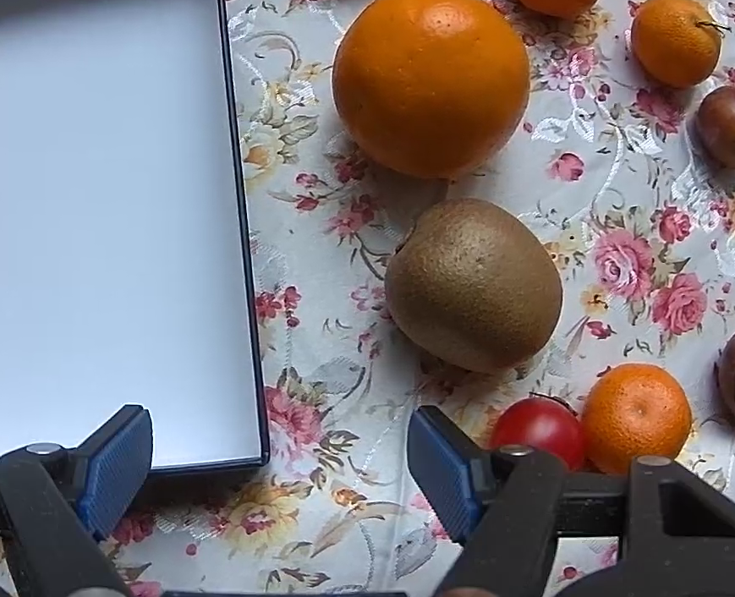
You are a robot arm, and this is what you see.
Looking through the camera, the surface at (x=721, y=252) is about 24cm away.
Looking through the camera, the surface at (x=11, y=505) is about 7cm away.
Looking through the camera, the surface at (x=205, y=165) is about 22cm away.
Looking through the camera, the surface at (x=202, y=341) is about 21cm away.
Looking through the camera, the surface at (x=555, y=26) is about 25cm away.
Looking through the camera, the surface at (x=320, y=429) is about 21cm away.
